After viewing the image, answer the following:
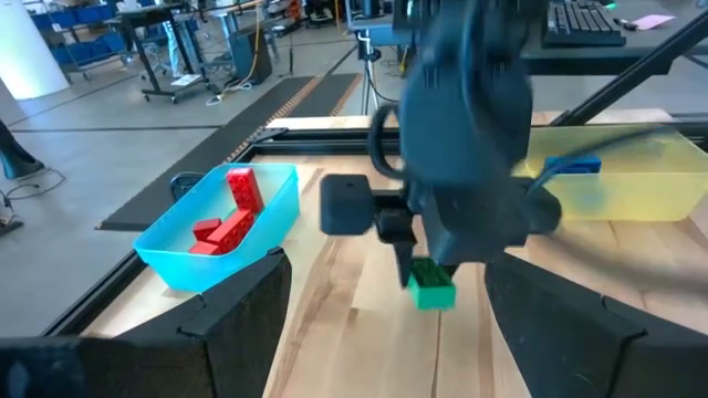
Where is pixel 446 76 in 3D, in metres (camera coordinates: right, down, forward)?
(0.038, -0.053, 0.152)

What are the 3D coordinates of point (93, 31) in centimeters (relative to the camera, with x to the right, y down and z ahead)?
(-330.6, -214.2, 444.1)

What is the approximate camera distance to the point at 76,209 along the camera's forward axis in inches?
87.32

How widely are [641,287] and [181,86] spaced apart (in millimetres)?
4145

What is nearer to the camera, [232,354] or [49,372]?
[49,372]

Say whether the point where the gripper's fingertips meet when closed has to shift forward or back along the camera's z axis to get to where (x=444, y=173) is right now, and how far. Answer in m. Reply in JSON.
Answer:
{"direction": "forward", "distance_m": 0.060}

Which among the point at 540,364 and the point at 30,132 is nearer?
the point at 540,364

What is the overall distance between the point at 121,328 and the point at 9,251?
2.28 meters

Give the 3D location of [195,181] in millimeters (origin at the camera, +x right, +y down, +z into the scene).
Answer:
(-246, -31, 543)

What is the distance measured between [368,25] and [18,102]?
5289 mm

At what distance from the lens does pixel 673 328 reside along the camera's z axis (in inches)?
2.40

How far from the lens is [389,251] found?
412mm

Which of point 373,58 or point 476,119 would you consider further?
point 373,58

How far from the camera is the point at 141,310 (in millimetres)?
383

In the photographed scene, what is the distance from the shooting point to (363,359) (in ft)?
1.00

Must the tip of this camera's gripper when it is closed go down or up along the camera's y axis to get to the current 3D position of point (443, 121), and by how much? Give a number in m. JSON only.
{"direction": "up", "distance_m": 0.055}

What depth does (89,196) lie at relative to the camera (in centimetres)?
233.2

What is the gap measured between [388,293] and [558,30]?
0.78m

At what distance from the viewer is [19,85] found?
4.00 metres

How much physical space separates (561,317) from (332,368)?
0.27 m

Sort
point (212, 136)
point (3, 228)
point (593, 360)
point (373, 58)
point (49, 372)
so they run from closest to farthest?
1. point (49, 372)
2. point (593, 360)
3. point (373, 58)
4. point (3, 228)
5. point (212, 136)

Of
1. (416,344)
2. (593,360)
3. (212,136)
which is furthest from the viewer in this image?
(212,136)

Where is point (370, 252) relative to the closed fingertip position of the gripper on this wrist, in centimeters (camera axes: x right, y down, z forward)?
(0.5, 3.9, 30.5)

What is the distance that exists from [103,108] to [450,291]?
4.69 m

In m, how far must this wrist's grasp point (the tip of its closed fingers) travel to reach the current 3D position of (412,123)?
0.08

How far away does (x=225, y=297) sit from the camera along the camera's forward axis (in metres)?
0.07

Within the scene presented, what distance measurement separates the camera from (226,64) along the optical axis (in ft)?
12.87
